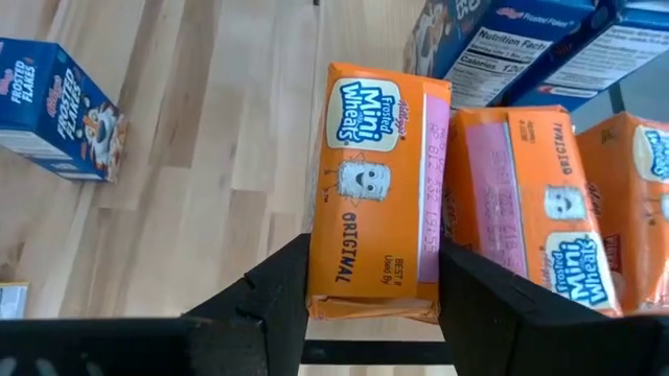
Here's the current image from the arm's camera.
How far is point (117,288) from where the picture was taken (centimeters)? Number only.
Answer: 31.4
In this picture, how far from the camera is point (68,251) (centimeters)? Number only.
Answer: 31.6
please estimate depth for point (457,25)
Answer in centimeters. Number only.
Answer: 17.3
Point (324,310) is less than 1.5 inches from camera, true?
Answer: nope
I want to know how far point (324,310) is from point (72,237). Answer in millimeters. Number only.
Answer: 341
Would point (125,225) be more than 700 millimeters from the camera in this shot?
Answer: nope
